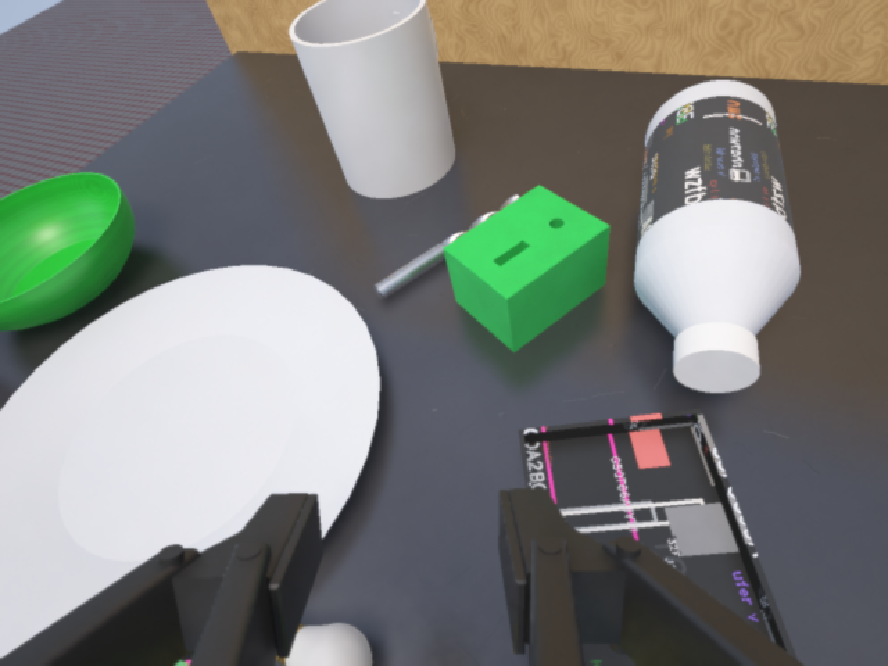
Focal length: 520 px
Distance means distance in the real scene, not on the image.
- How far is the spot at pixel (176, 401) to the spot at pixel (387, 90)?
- 8.5 inches
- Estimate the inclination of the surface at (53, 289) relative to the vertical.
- 6°
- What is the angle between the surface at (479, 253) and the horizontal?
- 0°
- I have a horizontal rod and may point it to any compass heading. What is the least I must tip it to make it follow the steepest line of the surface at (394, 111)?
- 90°
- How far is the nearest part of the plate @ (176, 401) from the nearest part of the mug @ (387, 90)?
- 3.5 inches
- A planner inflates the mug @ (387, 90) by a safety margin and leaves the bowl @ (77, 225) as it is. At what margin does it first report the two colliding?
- 5.7 inches
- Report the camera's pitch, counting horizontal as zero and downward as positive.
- 51°
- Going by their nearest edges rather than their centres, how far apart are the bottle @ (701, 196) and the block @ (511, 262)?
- 0.5 inches
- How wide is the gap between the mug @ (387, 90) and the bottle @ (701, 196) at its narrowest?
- 5.2 inches
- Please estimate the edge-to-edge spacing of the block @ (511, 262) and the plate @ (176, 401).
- 2.0 inches
